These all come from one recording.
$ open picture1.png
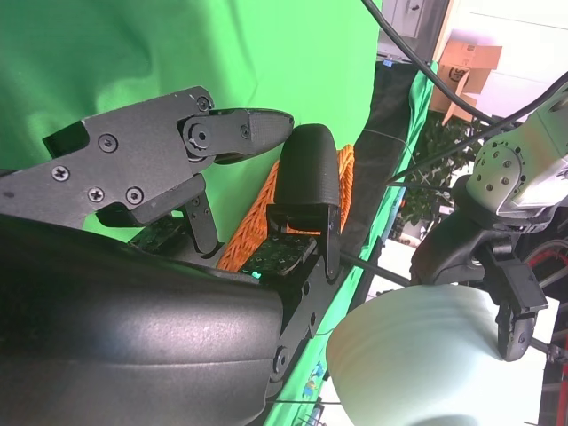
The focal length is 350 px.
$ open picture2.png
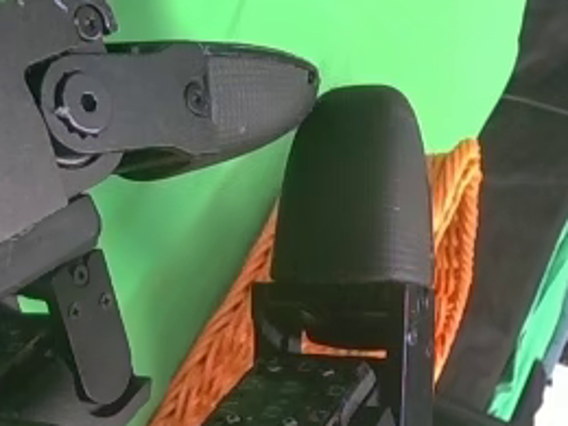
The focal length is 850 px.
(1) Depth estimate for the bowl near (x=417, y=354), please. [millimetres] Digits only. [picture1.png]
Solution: 275
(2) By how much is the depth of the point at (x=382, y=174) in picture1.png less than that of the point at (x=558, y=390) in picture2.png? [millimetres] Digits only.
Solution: 902
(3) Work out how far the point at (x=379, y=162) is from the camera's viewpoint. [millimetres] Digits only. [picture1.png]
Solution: 1093
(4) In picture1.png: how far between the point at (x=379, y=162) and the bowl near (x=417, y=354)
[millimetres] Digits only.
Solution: 881
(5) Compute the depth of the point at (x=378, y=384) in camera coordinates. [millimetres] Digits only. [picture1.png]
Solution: 281
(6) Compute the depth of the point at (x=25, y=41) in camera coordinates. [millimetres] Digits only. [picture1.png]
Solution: 149
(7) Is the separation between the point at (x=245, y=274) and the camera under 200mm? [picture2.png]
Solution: No
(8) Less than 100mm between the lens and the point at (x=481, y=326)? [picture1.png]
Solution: No
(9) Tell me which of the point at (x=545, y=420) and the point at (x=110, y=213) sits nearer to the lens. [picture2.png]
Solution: point at (x=110, y=213)
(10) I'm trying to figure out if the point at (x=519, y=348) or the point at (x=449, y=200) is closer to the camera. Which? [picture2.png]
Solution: point at (x=449, y=200)
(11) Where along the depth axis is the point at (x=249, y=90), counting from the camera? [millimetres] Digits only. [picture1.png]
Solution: 316
